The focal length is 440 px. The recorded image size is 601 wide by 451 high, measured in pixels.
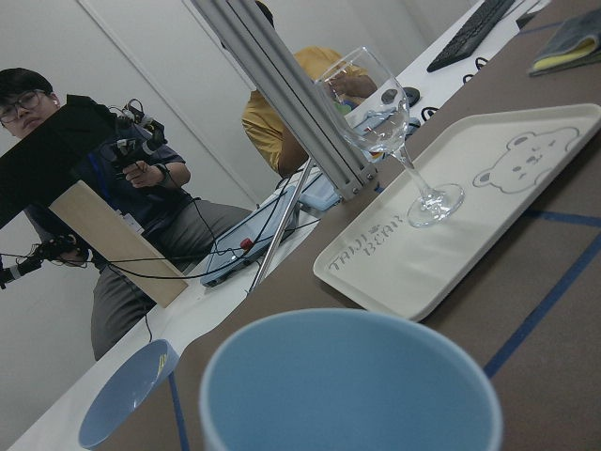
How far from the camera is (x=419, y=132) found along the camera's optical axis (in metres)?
0.702

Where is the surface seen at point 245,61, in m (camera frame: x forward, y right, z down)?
(0.584, -0.074, -0.223)

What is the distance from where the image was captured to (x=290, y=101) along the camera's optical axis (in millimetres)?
609

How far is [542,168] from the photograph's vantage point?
1.409 ft

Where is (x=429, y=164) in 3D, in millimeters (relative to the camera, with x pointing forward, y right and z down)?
(589, 173, -85)

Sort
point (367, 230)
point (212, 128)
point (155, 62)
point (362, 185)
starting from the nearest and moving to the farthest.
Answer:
point (367, 230), point (362, 185), point (155, 62), point (212, 128)

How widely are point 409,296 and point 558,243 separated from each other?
132 millimetres

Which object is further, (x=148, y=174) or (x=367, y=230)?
(x=148, y=174)

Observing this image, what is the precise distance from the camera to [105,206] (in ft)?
3.707

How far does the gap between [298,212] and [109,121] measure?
1.757ft

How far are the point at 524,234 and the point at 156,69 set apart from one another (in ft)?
7.623

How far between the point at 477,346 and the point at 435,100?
33.40 inches

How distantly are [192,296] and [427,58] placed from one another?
1009 mm

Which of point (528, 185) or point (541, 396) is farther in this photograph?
point (528, 185)

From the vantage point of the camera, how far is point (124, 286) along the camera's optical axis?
4.552 ft

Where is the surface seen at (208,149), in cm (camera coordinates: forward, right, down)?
(248.4, -52.9, -44.5)

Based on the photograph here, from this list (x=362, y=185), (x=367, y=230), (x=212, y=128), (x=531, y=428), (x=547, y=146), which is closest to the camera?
(x=531, y=428)

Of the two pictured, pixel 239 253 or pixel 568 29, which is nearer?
pixel 568 29

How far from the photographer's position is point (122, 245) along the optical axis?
115.0cm

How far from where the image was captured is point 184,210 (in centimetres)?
154.9

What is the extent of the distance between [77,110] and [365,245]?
873 mm

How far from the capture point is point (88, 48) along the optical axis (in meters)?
2.176

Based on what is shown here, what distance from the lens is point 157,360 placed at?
0.786 m
